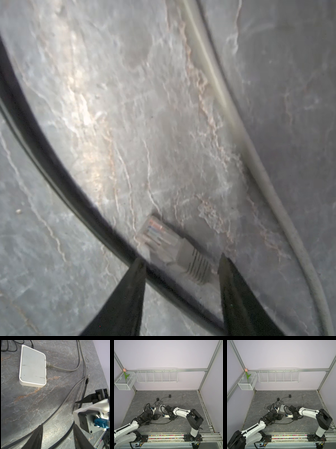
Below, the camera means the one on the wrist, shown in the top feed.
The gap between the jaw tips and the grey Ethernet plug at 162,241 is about 1.5 centimetres.
